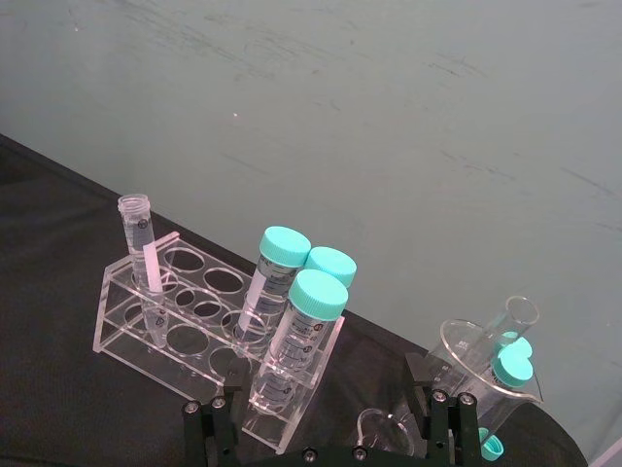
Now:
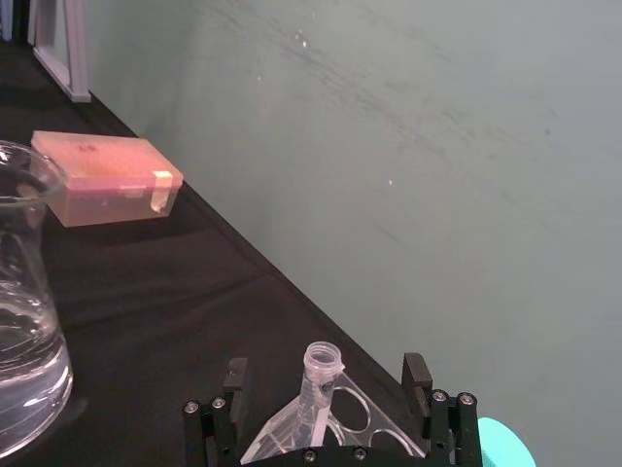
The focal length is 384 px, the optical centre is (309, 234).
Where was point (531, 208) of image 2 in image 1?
[353, 111]
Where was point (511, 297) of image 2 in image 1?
[356, 191]
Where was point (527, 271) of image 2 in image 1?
[362, 167]
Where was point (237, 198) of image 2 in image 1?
[90, 164]
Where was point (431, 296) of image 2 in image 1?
[295, 209]
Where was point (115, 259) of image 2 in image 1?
out of view
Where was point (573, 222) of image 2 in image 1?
[386, 116]
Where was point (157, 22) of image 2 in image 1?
out of view
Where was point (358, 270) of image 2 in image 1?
[227, 205]
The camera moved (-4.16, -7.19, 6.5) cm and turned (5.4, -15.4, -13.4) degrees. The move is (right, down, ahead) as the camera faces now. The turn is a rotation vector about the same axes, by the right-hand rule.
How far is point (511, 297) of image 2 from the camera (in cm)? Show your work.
In image 1: (356, 191)
Lens distortion: small
With the camera's turn undone = (356, 191) rotated by (-5.4, 15.4, 13.4) degrees = (471, 251)
Shift in y = 251 - 297 = -46 px
Pixels from centre = 251 - 234 = 17 px
Depth = (focal length · move down - pixels from centre · move ahead) / shift = (384 · (-7.19) - 17 · 6.5) / (-46) = (-2760.96 - 110.5) / (-46) = -2871.46 / (-46) = 62.4 cm
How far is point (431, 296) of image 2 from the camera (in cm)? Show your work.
In image 1: (295, 209)
Lens distortion: small
With the camera's turn undone = (295, 209) rotated by (-5.4, 15.4, 13.4) degrees = (401, 255)
Shift in y = 255 - 296 = -41 px
Pixels from centre = 255 - 234 = 21 px
Depth = (focal length · move down - pixels from centre · move ahead) / shift = (384 · (-7.19) - 21 · 6.5) / (-41) = (-2760.96 - 136.5) / (-41) = -2897.46 / (-41) = 70.7 cm
